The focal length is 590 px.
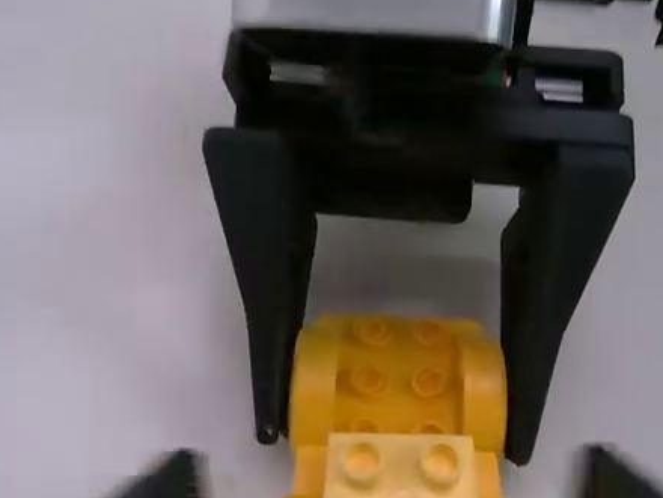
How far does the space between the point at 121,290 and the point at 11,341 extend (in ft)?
0.116

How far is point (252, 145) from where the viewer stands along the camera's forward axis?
0.137 meters

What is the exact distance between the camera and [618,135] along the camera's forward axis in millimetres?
129

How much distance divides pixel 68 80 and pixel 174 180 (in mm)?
91

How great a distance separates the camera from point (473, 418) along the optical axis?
0.459 ft

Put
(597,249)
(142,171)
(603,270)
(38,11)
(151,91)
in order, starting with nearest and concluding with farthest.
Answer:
(597,249) < (603,270) < (142,171) < (151,91) < (38,11)

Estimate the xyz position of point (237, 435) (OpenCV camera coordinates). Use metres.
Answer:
(-0.027, 0.054, 0.171)

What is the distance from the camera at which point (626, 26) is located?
326mm

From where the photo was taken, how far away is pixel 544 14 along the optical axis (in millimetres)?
335

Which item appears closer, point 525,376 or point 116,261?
point 525,376

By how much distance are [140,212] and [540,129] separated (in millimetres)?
156

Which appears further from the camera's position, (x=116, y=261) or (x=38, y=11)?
(x=38, y=11)

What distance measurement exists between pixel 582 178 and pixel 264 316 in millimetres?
82

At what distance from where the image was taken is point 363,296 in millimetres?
203

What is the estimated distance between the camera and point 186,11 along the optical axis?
1.091 ft

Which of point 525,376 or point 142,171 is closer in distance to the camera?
point 525,376

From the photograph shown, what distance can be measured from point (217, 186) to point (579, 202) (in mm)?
83

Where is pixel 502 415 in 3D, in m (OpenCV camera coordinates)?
(0.042, 0.041, 0.141)

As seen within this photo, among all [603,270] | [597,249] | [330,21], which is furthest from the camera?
[603,270]

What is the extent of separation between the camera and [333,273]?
0.210 m

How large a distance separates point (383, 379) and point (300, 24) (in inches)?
3.52

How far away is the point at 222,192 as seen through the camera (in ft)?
0.461

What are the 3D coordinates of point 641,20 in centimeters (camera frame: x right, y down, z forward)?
(18.2, -13.5, 33.1)
